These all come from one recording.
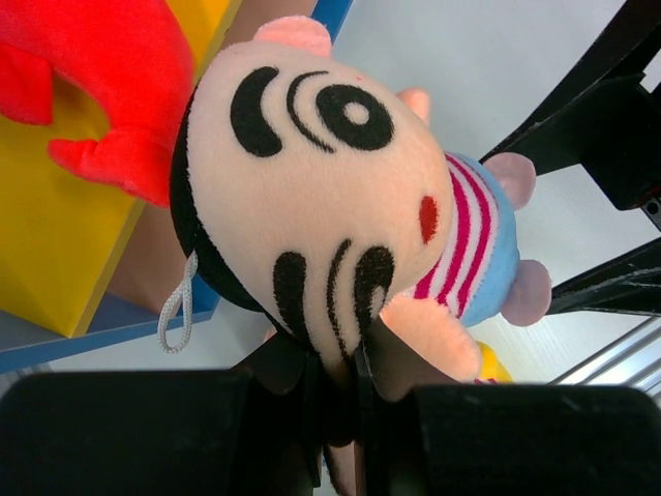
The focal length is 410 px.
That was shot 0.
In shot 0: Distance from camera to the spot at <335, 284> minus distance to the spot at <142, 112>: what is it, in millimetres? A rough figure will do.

-92 millimeters

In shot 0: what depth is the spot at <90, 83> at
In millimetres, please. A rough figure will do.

181 millimeters

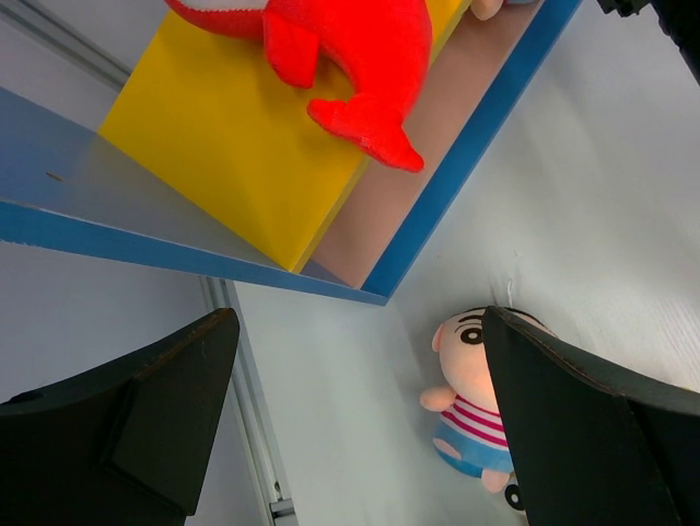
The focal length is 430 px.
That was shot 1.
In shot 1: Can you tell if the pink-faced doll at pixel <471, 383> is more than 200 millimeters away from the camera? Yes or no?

yes

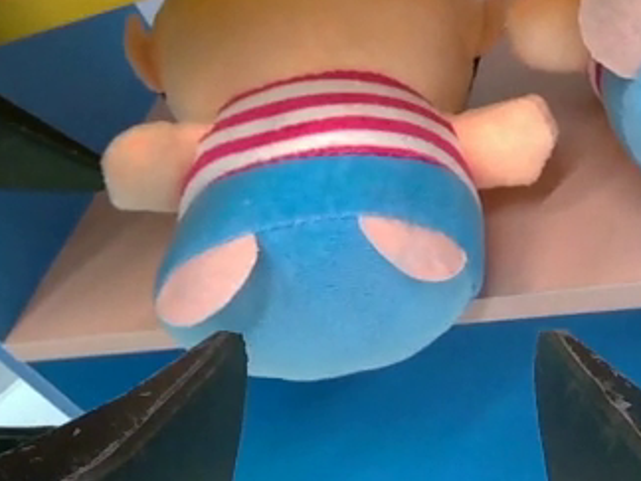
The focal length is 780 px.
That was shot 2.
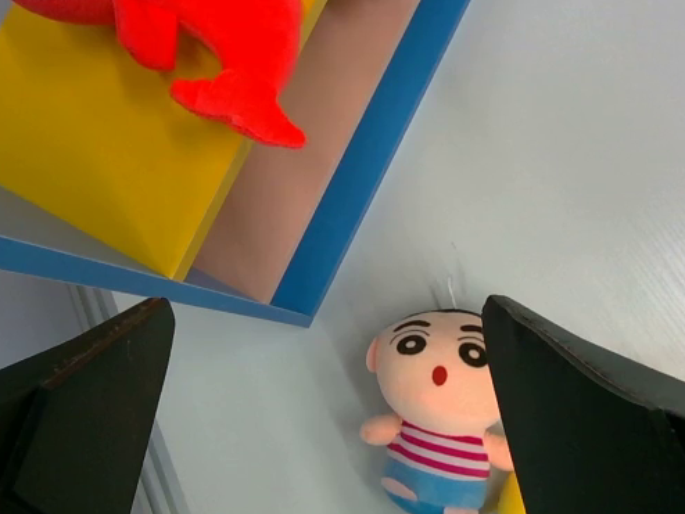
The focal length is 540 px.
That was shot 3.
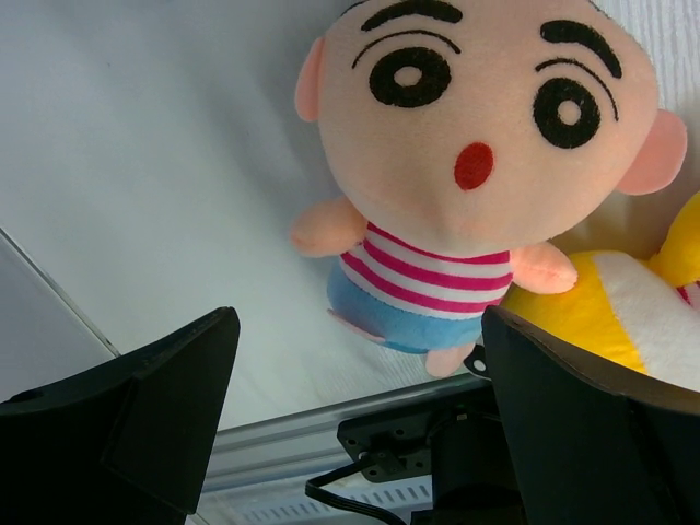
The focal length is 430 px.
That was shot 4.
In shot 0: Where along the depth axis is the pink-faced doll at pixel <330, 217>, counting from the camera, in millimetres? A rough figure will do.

90 millimeters

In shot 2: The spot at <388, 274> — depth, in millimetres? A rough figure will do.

200 millimeters

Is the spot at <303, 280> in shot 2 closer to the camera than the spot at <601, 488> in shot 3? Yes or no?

no

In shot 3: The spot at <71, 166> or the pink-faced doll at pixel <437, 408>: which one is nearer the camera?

the spot at <71, 166>

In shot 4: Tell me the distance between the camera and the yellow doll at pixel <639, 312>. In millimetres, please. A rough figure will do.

181 millimeters

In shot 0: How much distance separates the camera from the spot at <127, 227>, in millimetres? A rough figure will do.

217 millimeters

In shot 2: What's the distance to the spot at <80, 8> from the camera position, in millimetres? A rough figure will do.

195 millimeters

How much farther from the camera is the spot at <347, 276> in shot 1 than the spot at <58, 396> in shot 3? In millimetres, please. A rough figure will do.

301 millimeters

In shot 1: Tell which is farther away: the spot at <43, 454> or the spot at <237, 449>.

the spot at <237, 449>

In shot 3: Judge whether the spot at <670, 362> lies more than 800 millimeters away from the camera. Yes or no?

no

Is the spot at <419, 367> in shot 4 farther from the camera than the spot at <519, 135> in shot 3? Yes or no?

no

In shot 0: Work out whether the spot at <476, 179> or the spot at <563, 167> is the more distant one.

the spot at <563, 167>

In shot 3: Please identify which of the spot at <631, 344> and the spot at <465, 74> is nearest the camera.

the spot at <631, 344>

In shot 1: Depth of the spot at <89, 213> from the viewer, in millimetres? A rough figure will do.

138 millimeters

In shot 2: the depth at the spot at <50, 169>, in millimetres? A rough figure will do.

224 millimeters

